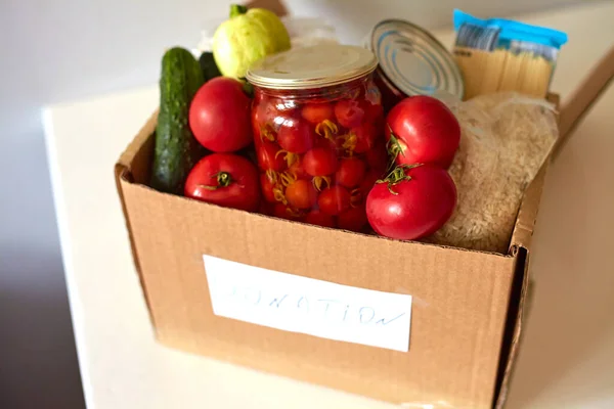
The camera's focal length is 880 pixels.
<question>How far into the scene is the blue plastic packaging, counting from the camera in centimetres? A rough figure will do.</question>
<answer>72</answer>
<question>The green cucumber at column 176, row 122 closer than 30 centimetres to the lens?</question>
<answer>no</answer>
<question>camera to the gold metal jar lid at column 312, row 66 distance pls
Answer in centimetres. A rough figure will do.</question>
<answer>58</answer>
<question>Nearer to camera: pixel column 484, row 33, or the glass jar at column 317, row 133?</question>
<answer>glass jar at column 317, row 133</answer>
<question>Let me know the depth of pixel column 163, row 271. Answer in centimetres. A rough figure will do.</question>
<answer>64</answer>
<question>Please tell me the depth of pixel column 585, row 305 as seen from the camera. Answer in centimetres. A rough figure will do.</question>
<answer>67</answer>
